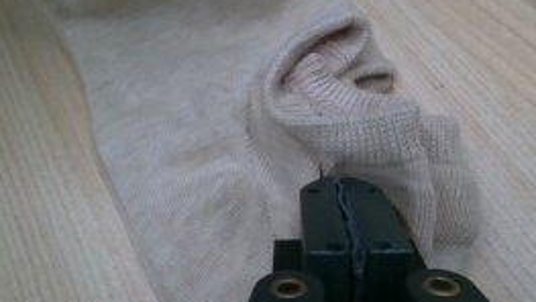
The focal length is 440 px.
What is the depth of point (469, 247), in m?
0.102
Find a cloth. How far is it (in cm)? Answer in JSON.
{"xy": [237, 76], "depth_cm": 12.2}
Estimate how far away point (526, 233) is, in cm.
11.0
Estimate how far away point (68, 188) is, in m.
0.130
